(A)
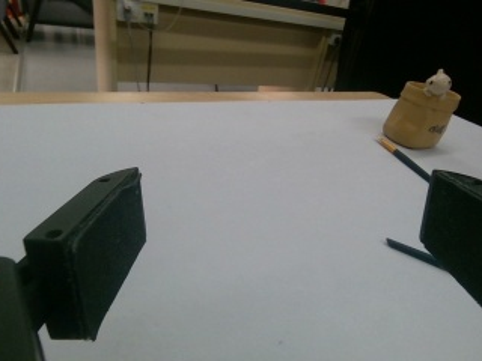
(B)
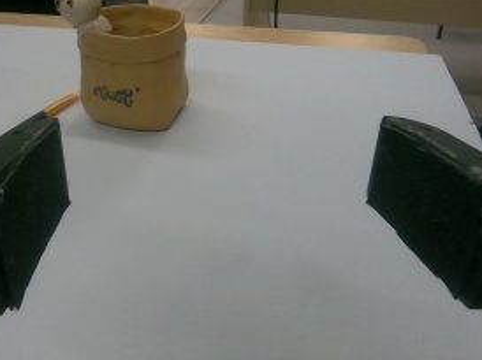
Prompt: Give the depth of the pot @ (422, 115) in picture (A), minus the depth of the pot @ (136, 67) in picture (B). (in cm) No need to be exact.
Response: 16 cm

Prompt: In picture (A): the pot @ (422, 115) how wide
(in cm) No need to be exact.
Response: 7 cm

